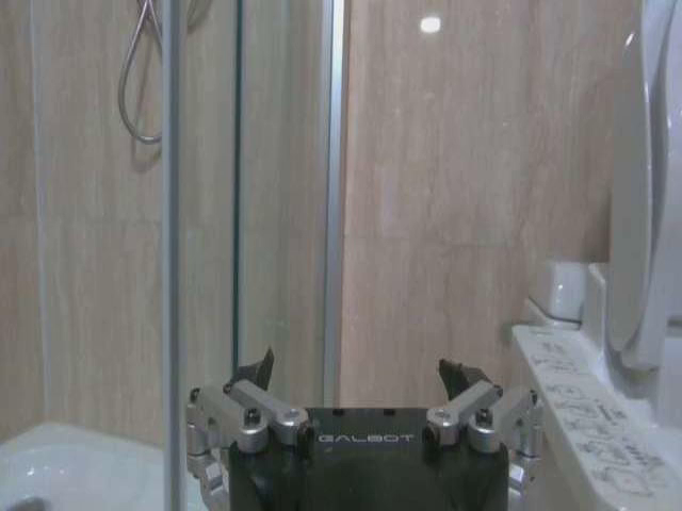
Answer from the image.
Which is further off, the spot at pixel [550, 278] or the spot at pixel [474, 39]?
The spot at pixel [474, 39] is the farther one.
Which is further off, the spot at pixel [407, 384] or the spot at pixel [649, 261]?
The spot at pixel [407, 384] is the farther one.
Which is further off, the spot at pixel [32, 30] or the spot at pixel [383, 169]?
The spot at pixel [32, 30] is the farther one.
